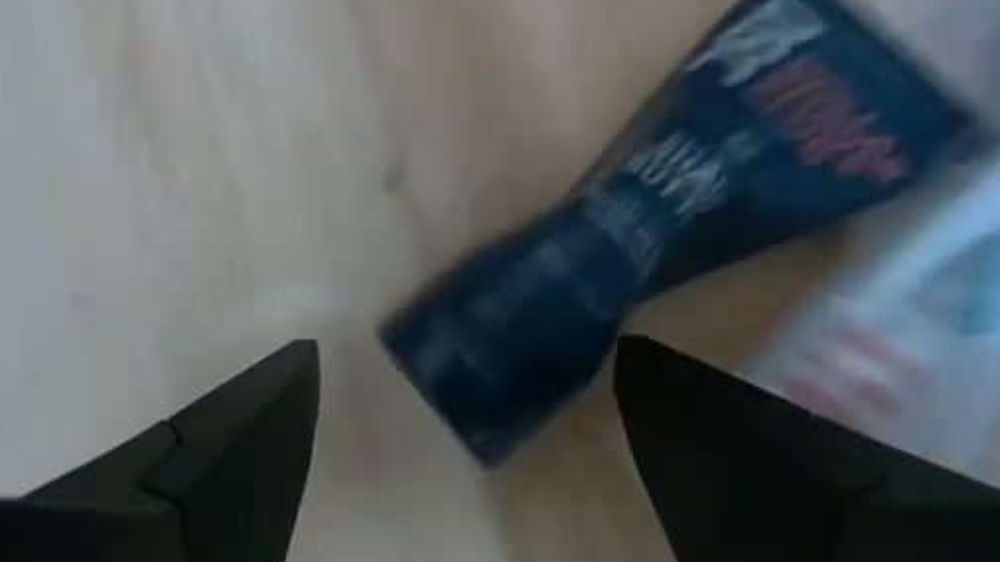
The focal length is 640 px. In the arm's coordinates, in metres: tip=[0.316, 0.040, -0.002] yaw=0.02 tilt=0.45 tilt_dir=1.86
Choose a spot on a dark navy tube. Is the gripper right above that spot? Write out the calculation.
Dark navy tube: pixel (663, 206)
Spot straight below the gripper: (475, 354)
Error right in the picture ≈ 0.029 m
Error up in the picture ≈ 0.024 m
Picture right, in the arm's axes = (cos(yaw), sin(yaw)) = (cos(0.02), sin(0.02)) = (1.000, 0.020)
Picture up, in the arm's axes = (-sin(yaw), cos(yaw)) = (-0.020, 1.000)
Move = error right × picture right + error up × picture up = 0.029 × (1.000, 0.020) + 0.024 × (-0.020, 1.000) = (0.029, 0.025) m
Goal = tip + move = (0.316, 0.040) + (0.029, 0.025) = (0.345, 0.065) m
Length of the move = √(0.029² + 0.025²) = 0.038 m
Lined up (within 0.02 m)? 0.038 ≥ 0.02, so no
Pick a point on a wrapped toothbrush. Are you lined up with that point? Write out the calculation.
Wrapped toothbrush: pixel (945, 267)
Spot straight below the gripper: (475, 354)
Error right in the picture ≈ 0.080 m
Error up in the picture ≈ 0.015 m
Picture right, in the arm's axes = (cos(yaw), sin(yaw)) = (cos(0.02), sin(0.02)) = (1.000, 0.020)
Picture up, in the arm's axes = (-sin(yaw), cos(yaw)) = (-0.020, 1.000)
Move = error right × picture right + error up × picture up = 0.080 × (1.000, 0.020) + 0.015 × (-0.020, 1.000) = (0.080, 0.017) m
Goal = tip + move = (0.316, 0.040) + (0.080, 0.017) = (0.396, 0.057) m
Length of the move = √(0.080² + 0.017²) = 0.082 m
Lined up (within 0.02 m)? 0.082 ≥ 0.02, so no
